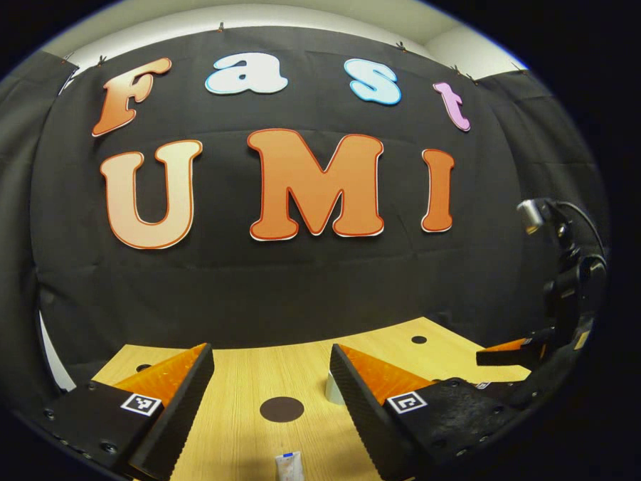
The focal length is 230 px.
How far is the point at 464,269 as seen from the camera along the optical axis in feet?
2.56

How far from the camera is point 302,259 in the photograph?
58.1 centimetres

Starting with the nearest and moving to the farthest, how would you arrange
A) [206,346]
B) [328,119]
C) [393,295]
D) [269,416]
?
[206,346], [269,416], [328,119], [393,295]

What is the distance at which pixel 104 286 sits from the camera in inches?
16.41

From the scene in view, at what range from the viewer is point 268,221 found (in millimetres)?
529

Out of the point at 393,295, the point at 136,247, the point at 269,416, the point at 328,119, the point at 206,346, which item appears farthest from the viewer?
the point at 393,295

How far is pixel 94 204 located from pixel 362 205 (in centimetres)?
74.3

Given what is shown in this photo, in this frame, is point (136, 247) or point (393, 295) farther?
point (393, 295)

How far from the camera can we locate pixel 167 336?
49.9 centimetres

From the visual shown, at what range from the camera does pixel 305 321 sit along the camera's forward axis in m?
0.61

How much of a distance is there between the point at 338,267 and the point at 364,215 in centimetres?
17.3

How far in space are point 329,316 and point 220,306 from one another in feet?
1.02

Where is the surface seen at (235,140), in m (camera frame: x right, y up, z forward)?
(-0.193, 0.282, 0.480)

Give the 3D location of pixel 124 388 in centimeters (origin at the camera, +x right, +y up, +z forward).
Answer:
(-8.4, -7.9, 5.2)

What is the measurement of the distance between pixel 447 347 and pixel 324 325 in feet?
1.37

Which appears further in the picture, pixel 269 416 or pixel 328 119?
pixel 328 119

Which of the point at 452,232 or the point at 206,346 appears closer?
the point at 206,346

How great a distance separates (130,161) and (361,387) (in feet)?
2.19

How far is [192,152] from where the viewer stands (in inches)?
17.70

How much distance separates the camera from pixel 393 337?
66.5 cm

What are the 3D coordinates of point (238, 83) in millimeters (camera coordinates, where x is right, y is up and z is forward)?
(-184, 485, 445)

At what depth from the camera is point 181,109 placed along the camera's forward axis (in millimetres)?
419

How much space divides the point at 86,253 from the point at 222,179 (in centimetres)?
48.2
